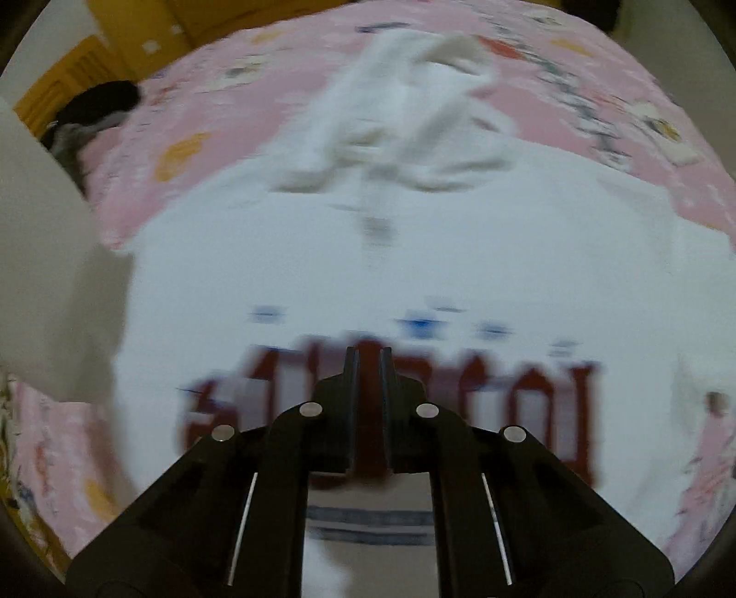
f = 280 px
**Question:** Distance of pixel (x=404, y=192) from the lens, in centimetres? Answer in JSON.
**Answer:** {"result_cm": 23.1}

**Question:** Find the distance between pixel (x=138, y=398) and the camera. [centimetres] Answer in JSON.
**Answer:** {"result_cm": 19.9}

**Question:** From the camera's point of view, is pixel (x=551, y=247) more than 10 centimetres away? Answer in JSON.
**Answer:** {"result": true}

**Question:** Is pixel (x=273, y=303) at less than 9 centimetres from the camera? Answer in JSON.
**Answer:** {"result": false}

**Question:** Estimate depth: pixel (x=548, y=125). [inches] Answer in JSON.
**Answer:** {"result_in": 10.0}

